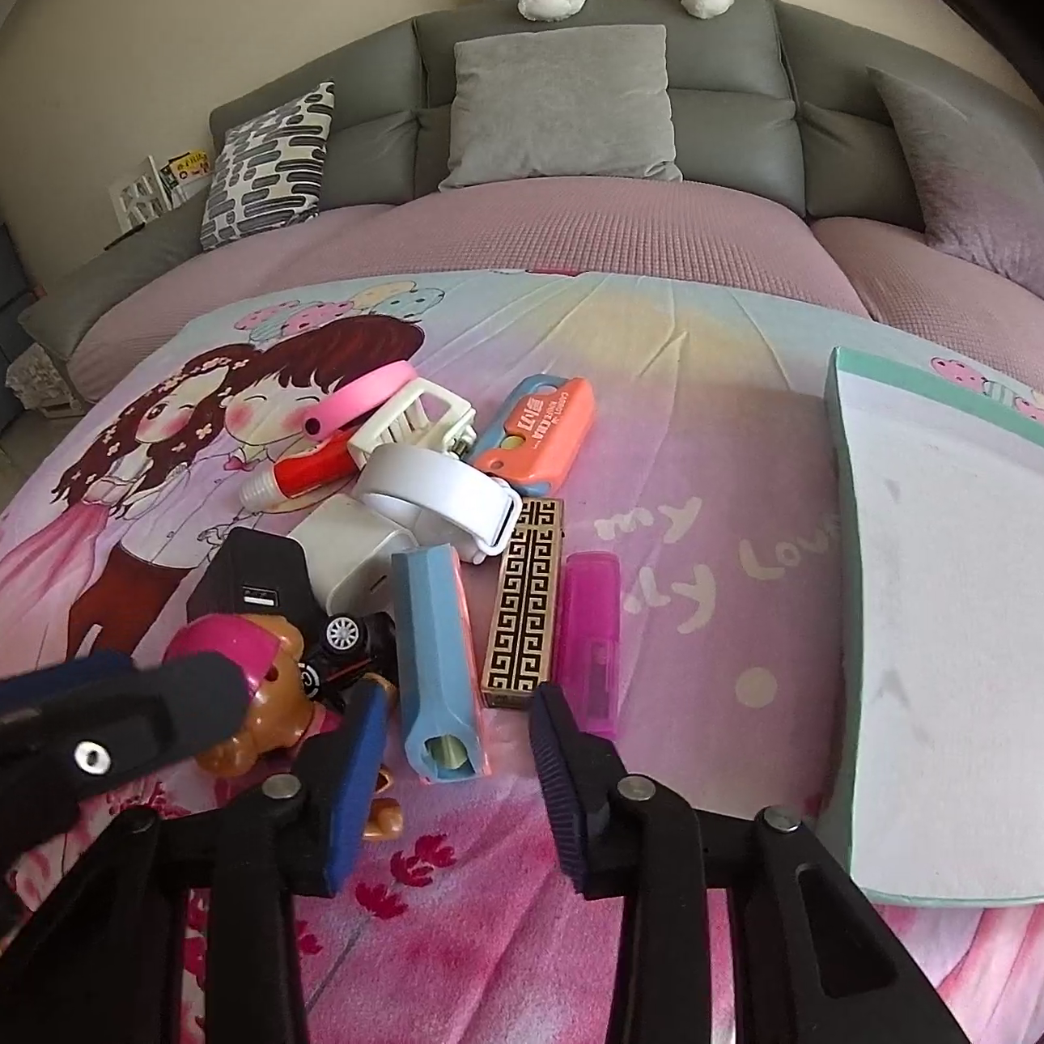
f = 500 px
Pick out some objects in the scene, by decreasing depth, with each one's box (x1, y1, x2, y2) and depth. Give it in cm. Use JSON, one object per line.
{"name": "red tube", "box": [240, 428, 358, 512], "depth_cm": 22.9}
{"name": "pink wristband", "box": [302, 361, 418, 441], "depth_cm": 21.9}
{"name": "white wristband", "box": [353, 443, 522, 564], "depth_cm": 15.8}
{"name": "magenta plastic case", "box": [552, 552, 621, 741], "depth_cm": 14.8}
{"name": "gold patterned rectangular box", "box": [481, 499, 563, 710], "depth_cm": 14.8}
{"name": "black toy car", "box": [301, 612, 398, 711], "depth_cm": 14.2}

